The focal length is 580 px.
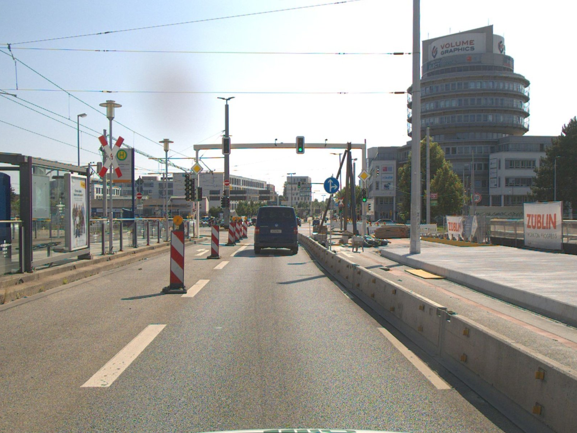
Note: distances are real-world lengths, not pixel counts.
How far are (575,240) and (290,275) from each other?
11786 millimetres

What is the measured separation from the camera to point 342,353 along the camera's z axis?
6.61 metres

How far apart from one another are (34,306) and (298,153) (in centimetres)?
2817

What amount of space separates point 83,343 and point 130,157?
16.0 metres

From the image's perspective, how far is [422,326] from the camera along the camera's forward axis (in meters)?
6.97

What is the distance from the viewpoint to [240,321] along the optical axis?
27.7 feet

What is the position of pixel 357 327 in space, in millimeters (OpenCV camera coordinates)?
(950, 1461, 8085)

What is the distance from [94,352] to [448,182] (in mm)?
74560

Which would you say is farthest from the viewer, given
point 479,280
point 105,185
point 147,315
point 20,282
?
point 105,185

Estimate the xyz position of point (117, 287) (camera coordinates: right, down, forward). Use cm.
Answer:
(-362, 143, 1223)

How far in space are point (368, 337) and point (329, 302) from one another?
2.99 metres

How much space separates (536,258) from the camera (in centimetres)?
1804

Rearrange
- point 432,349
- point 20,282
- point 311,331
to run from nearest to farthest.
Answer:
point 432,349 < point 311,331 < point 20,282

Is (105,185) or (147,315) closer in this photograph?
(147,315)

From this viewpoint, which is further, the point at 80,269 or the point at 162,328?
the point at 80,269

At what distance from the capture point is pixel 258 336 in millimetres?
7326

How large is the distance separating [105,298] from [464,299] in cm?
698

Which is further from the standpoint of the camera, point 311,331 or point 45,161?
point 45,161

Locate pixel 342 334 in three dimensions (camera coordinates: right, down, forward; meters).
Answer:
(0.71, 1.47, 7.65)

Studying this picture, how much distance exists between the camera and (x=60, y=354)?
6364 millimetres

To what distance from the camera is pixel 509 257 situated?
732 inches

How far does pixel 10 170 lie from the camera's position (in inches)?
469

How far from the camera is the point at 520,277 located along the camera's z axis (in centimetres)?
1297
